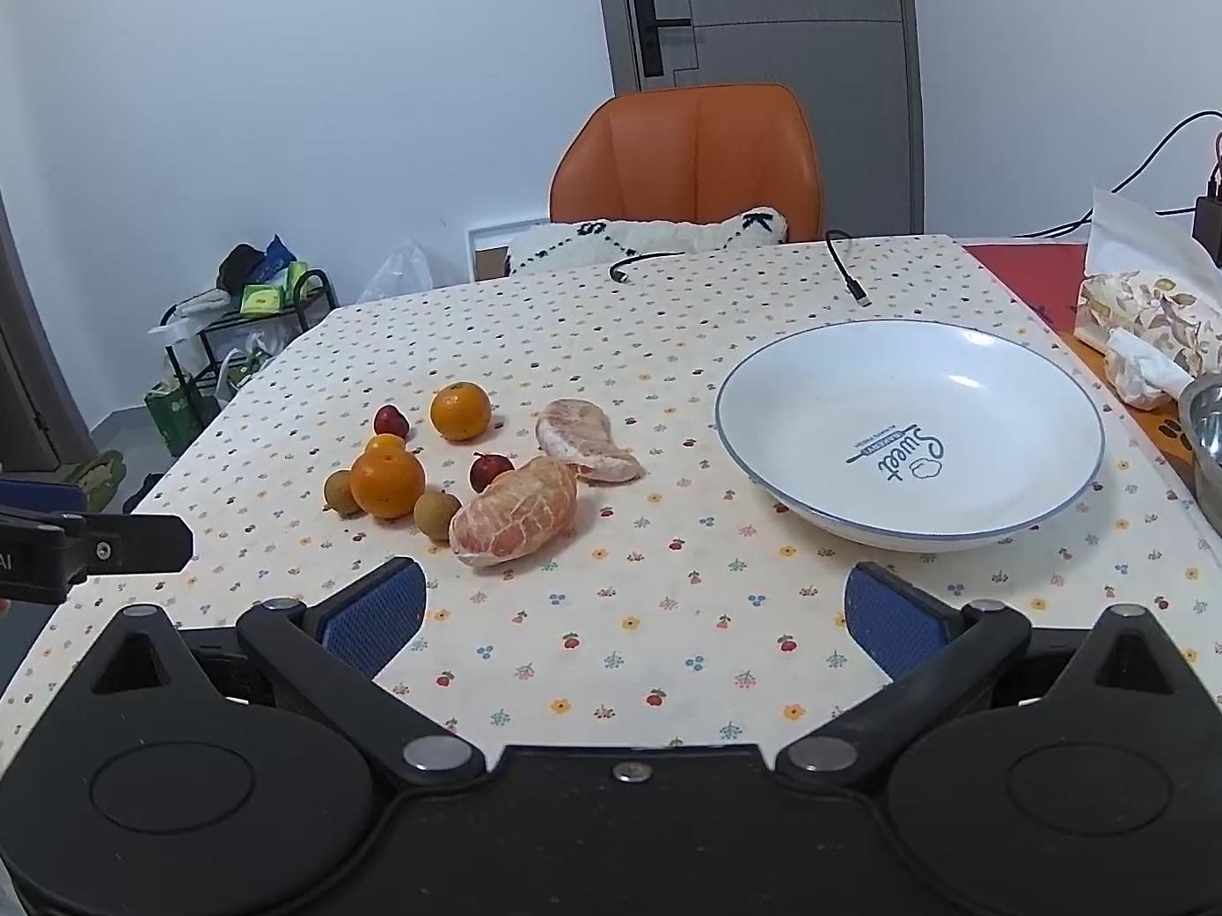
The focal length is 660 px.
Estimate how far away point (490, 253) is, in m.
1.850
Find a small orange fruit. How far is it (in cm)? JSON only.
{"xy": [459, 412], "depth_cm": 41.0}
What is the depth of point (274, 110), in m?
1.691
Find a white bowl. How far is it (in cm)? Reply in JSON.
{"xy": [909, 436], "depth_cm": 34.8}
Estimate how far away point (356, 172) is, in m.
1.807
